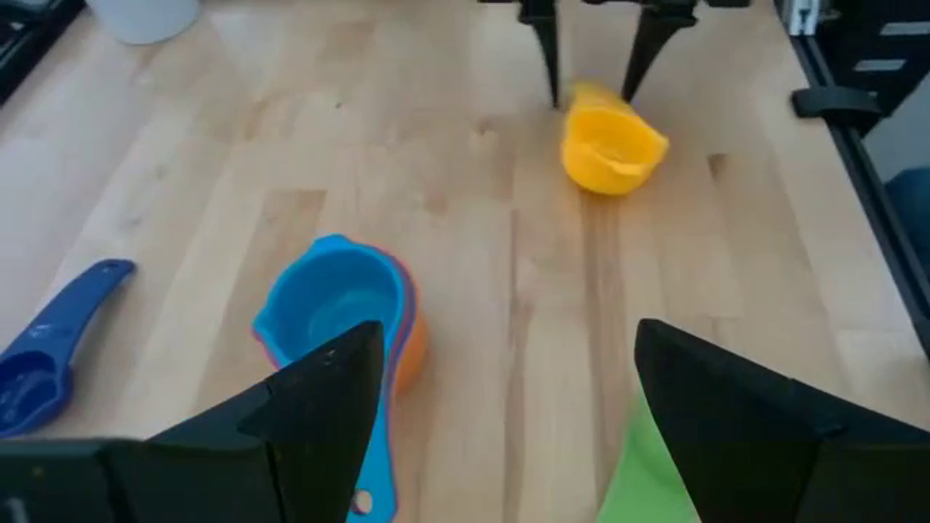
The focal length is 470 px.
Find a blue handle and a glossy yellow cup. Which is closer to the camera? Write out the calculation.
Blue handle: pixel (50, 336), depth ~ 29.0 cm
Glossy yellow cup: pixel (615, 147), depth ~ 33.4 cm
Depths: 29.0 < 33.4
Closer to the camera: blue handle
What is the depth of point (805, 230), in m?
0.31
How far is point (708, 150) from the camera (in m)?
0.35
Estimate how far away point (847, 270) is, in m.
0.29
